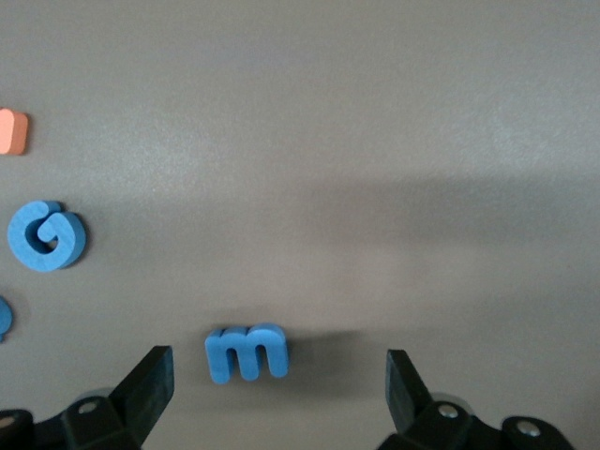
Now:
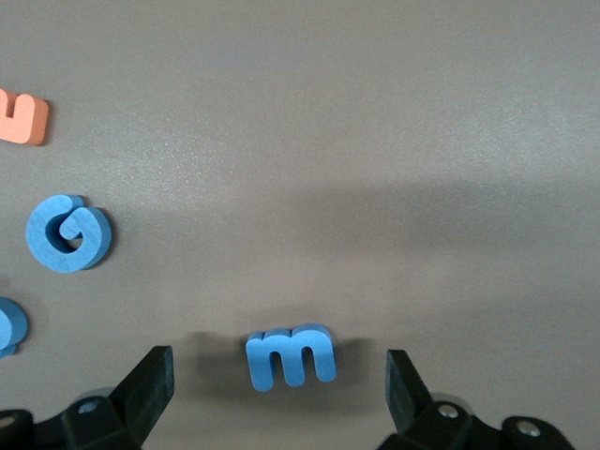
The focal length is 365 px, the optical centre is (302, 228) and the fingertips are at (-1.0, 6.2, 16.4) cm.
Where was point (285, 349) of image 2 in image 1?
[241, 346]
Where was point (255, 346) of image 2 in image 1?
[213, 343]
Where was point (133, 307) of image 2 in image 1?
[106, 304]
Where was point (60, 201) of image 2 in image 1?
[38, 206]
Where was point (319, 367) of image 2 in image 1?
[272, 364]
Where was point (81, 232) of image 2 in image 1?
[56, 235]
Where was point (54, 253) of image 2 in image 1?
[33, 254]
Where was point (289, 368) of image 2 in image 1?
[244, 364]
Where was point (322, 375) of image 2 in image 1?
[275, 371]
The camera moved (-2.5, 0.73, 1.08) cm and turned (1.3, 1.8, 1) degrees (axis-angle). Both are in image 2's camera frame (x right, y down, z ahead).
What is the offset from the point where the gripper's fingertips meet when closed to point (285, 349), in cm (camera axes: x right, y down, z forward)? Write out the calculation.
Same point in image 1: (241, 346)
Lens distortion: small
Without the rotation = (241, 346) rotated by (-1.3, -1.8, -1) degrees = (231, 357)
Parallax in x = 231 - 285 = -54 px
Pixels from centre = 231 - 302 = -71 px
Depth = (focal length * move right - pixels from centre * move ahead) / parallax = (365 * (-2.5) - (-71) * 1.08) / (-54) = (-912.5 - (-76.68)) / (-54) = -835.82 / (-54) = 15.5 cm
Right of the camera = (x - centre x) * depth / focal length = (285 - 302) * 15.5 / 365 = -0.7 cm
Down from the camera = (y - centre y) * depth / focal length = (349 - 228) * 15.5 / 365 = 5.1 cm
From the fingertips = (right, down, depth) - fingertips = (-0.7, 5.1, 15.5) - (-1.0, 6.2, 16.4) = (0.3, -1.1, -0.9) cm
Between the fingers? maybe
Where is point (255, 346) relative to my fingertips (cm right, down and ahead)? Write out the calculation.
Same point in image 1: (213, 343)
Lens distortion: small
Without the rotation = (213, 343) rotated by (-1.3, -1.8, -1) degrees = (202, 355)
Parallax in x = 202 - 255 = -53 px
Pixels from centre = 202 - 302 = -100 px
Depth = (focal length * move right - pixels from centre * move ahead) / parallax = (365 * (-2.5) - (-100) * 1.08) / (-53) = (-912.5 - (-108)) / (-53) = -804.5 / (-53) = 15.2 cm
Right of the camera = (x - centre x) * depth / focal length = (255 - 302) * 15.2 / 365 = -2.0 cm
Down from the camera = (y - centre y) * depth / focal length = (346 - 228) * 15.2 / 365 = 4.9 cm
From the fingertips = (right, down, depth) - fingertips = (-2.0, 4.9, 15.2) - (-1.0, 6.2, 16.4) = (-1.0, -1.3, -1.2) cm
Between the fingers? maybe
